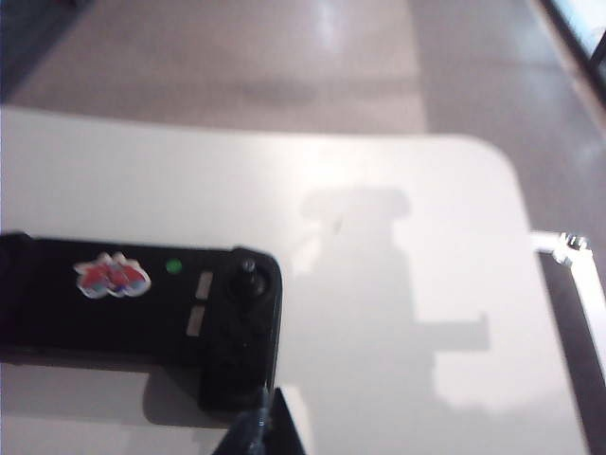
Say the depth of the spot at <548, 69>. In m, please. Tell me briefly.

I'd say 1.93 m.

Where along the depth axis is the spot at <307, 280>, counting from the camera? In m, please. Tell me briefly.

Its depth is about 0.32 m.

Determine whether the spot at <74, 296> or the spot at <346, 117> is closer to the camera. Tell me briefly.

Pretty sure it's the spot at <74, 296>.

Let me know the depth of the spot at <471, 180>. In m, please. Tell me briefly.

The depth is 0.40 m.

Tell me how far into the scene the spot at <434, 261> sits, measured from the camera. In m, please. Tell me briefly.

Roughly 0.34 m from the viewpoint.

